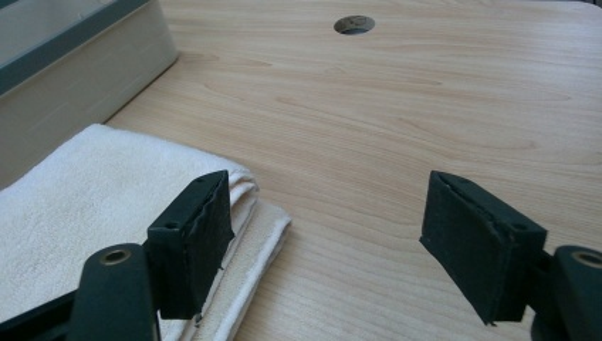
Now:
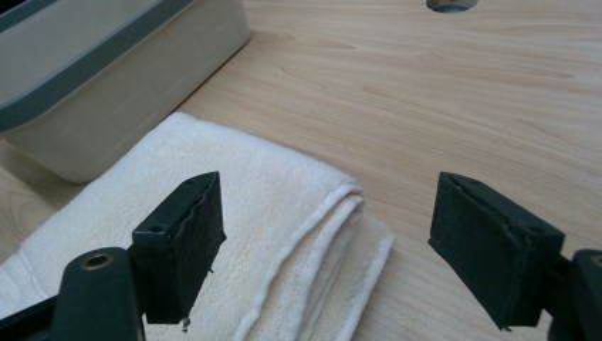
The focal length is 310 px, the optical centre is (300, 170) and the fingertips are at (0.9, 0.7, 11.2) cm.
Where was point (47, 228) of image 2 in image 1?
out of view
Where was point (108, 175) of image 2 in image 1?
[19, 183]
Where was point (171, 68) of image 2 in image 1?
[93, 86]
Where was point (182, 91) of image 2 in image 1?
[108, 108]
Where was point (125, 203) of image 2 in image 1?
[34, 206]
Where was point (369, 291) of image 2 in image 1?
[263, 264]
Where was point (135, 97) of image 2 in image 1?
[55, 113]
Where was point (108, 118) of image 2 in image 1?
[24, 134]
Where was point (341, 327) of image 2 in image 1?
[236, 295]
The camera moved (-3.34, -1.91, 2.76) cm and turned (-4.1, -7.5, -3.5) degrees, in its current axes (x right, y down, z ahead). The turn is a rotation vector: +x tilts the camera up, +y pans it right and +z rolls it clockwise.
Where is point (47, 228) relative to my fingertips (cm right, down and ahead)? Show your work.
Same point in image 1: out of view, so can't triangulate
Estimated depth ≈ 17.3 cm
Right of the camera ≈ -14.3 cm
Down from the camera ≈ 3.3 cm
From the fingertips = (right, down, depth) - fingertips = (-14.3, 3.3, 17.3) - (0.9, 0.7, 11.2) = (-15.2, 2.6, 6.1) cm
Between the fingers? no
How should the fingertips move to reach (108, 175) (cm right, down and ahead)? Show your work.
Same point in image 1: (19, 183)
Lens distortion: small
Corrected for the turn = (19, 183) rotated by (4.1, 7.5, 3.5) degrees = (85, 146)
Parallax in y = 146 - 175 = -29 px
Pixels from centre = 146 - 170 = -24 px
Depth = (focal length × move down - pixels from centre × move ahead) / parallax = (310 × (-1.91) - (-24) × 2.76) / (-29) = (-592.1 - (-66.24)) / (-29) = -525.86 / (-29) = 18.1 cm
Right of the camera = (x - centre x) × depth / focal length = (108 - 300) × 18.1 / 310 = -11.2 cm
Down from the camera = (y - centre y) × depth / focal length = (175 - 170) × 18.1 / 310 = 0.3 cm
From the fingertips = (right, down, depth) - fingertips = (-11.2, 0.3, 18.1) - (0.9, 0.7, 11.2) = (-12.1, -0.4, 6.9) cm
Between the fingers? no
